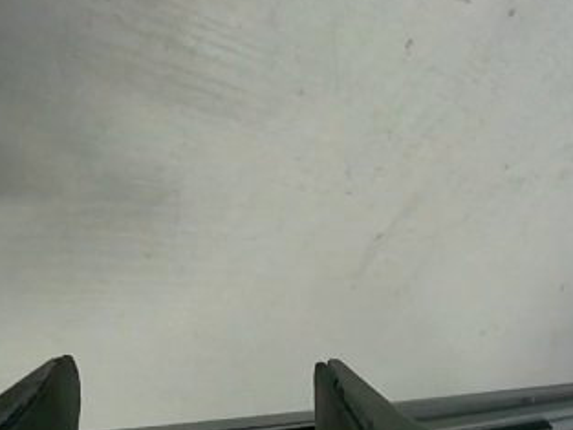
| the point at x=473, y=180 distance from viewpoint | 29.0 centimetres |
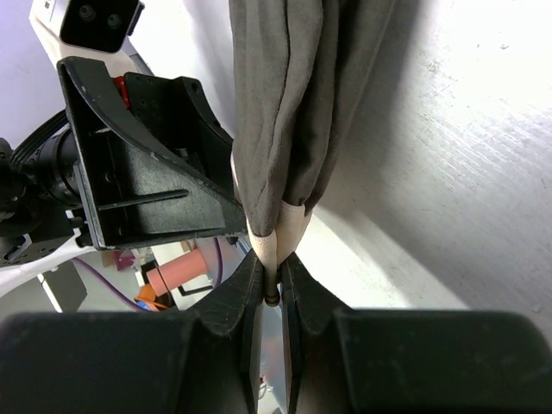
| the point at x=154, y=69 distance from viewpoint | 45.5 centimetres |
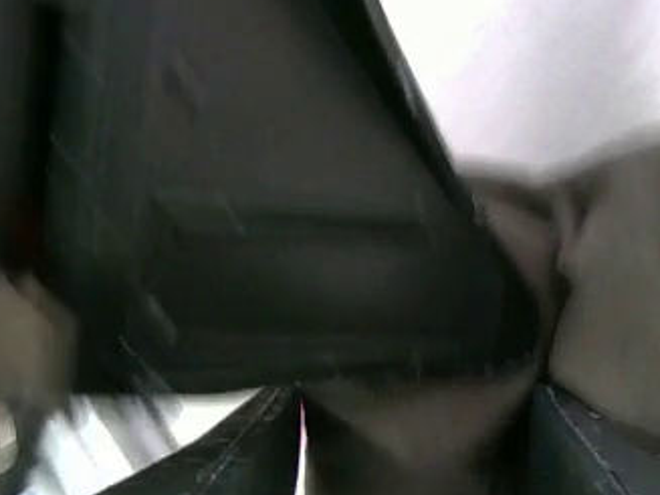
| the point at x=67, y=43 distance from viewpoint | 8.8 centimetres |
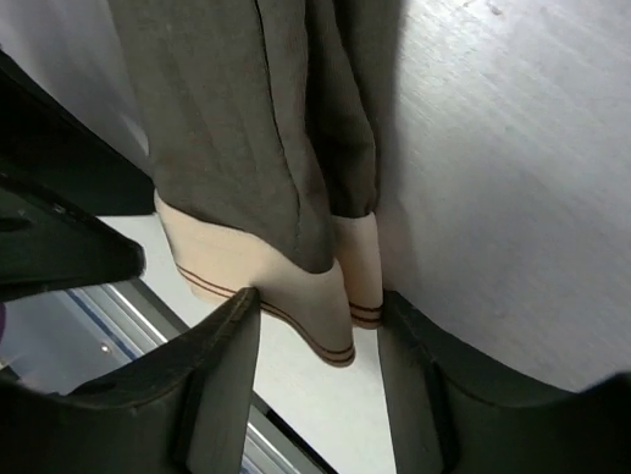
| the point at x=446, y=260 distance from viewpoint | 12.9 centimetres |
